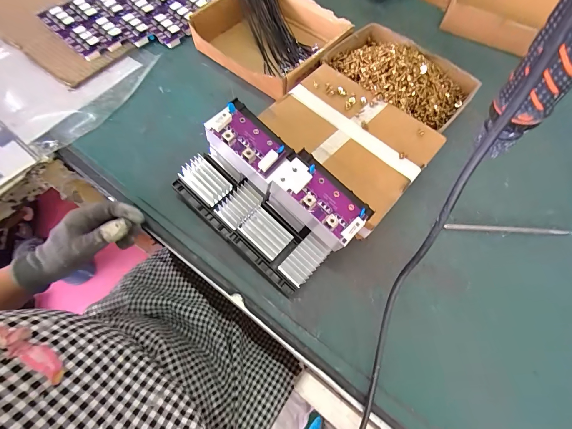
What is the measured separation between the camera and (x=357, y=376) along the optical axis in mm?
311

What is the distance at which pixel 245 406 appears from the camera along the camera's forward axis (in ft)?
1.414

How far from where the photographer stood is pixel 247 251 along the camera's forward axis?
34.4cm

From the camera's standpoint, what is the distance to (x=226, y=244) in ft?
1.195

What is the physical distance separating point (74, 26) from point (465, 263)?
2.368ft

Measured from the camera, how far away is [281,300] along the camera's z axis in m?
0.343

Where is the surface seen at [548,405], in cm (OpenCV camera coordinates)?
(27.5, 20.0, 30.0)

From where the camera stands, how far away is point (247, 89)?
47.6 cm

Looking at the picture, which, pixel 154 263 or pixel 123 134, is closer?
pixel 123 134

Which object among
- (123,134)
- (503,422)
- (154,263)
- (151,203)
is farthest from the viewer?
(154,263)

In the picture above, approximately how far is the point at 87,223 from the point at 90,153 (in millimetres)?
135

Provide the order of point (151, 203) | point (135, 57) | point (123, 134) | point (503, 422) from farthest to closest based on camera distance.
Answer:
point (135, 57)
point (123, 134)
point (151, 203)
point (503, 422)

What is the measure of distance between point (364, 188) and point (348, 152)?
5.4 cm

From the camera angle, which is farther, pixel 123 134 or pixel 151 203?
pixel 123 134

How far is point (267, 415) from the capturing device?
428 millimetres

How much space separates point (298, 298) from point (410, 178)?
201 millimetres

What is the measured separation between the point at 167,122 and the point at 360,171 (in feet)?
1.006

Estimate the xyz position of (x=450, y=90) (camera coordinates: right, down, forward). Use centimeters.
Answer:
(26.3, -19.8, 45.6)

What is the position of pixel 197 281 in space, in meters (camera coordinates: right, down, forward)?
(-0.175, 0.134, 0.567)

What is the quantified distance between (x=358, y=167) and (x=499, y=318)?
0.800ft

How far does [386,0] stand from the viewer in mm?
586

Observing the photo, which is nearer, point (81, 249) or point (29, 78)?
point (81, 249)

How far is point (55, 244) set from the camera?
0.328 metres
